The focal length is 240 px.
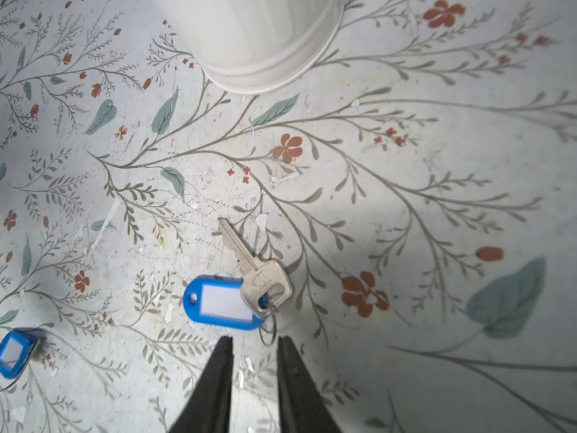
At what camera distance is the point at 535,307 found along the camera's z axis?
0.103 meters

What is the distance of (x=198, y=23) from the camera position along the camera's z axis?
9.6cm

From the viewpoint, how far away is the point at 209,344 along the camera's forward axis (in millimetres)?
127

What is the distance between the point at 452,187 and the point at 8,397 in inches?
12.15

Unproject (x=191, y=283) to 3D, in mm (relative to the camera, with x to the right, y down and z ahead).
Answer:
(-55, 35, 131)

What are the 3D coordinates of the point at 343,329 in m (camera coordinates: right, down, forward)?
(0.023, 0.047, 0.114)

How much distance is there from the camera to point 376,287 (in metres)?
0.114

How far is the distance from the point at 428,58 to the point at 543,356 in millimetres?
119

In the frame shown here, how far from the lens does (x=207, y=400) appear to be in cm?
6.3

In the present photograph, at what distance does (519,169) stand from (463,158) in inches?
0.72

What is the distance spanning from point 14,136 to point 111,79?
121 mm

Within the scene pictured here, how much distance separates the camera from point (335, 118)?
12.7 cm

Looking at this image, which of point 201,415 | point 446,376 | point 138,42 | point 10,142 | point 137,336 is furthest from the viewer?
point 10,142

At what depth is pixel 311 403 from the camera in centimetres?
6.6

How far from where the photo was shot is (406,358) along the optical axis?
108mm

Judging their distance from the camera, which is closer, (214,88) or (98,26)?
(214,88)

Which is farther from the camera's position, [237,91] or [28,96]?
[28,96]

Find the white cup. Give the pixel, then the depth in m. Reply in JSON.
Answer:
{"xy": [259, 33], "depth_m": 0.101}
